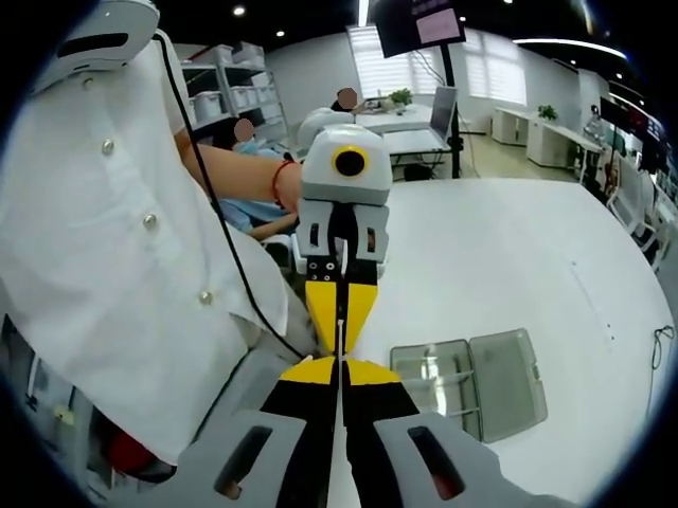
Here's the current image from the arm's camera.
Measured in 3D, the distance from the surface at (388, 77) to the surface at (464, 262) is 4.76 m.
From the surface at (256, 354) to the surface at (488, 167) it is 3.27 m.
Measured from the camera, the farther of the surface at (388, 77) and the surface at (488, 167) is the surface at (388, 77).
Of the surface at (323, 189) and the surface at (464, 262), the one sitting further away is the surface at (464, 262).
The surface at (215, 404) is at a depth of 0.17 m.
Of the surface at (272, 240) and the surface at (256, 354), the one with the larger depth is the surface at (272, 240).
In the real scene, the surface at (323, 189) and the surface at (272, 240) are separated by 0.83 m, point to point.
